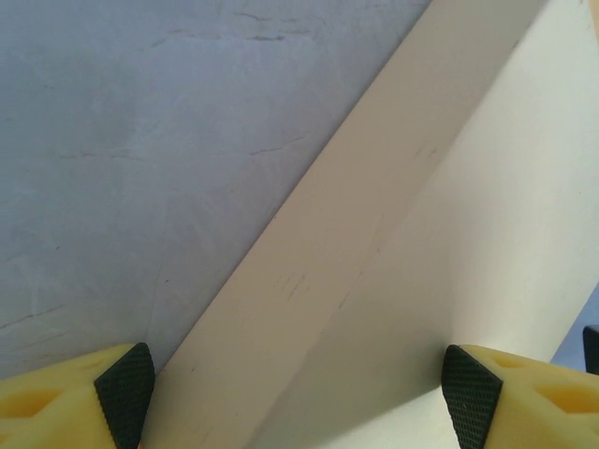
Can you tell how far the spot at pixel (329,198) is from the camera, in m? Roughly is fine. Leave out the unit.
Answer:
0.09
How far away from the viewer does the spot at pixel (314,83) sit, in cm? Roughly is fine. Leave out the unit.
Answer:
10
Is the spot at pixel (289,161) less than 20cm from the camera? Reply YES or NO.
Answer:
YES
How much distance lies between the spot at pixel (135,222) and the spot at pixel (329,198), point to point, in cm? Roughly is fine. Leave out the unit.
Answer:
5
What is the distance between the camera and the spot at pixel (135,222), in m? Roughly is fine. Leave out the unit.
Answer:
0.08
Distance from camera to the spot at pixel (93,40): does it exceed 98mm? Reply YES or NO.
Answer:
NO
